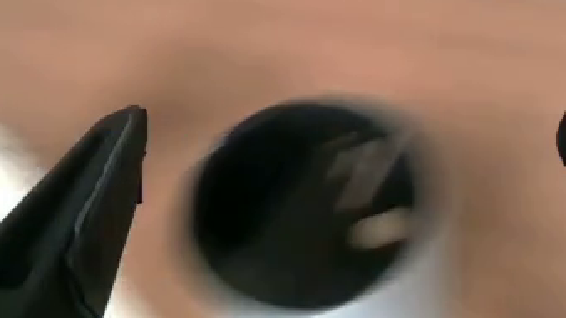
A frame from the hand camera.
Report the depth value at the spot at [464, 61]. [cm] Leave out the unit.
61.5
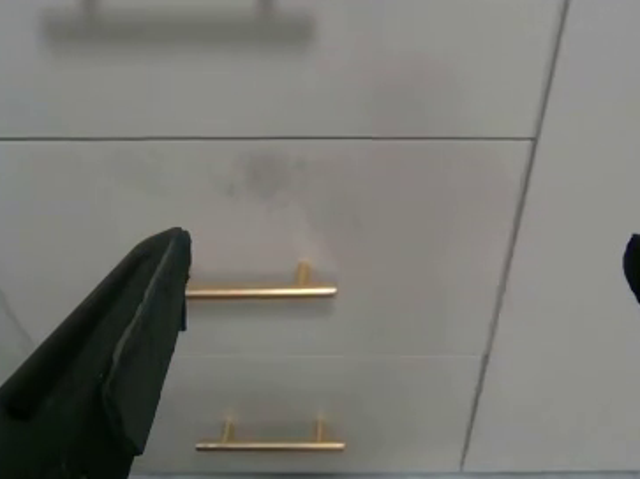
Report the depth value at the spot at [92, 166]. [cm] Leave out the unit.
38.1
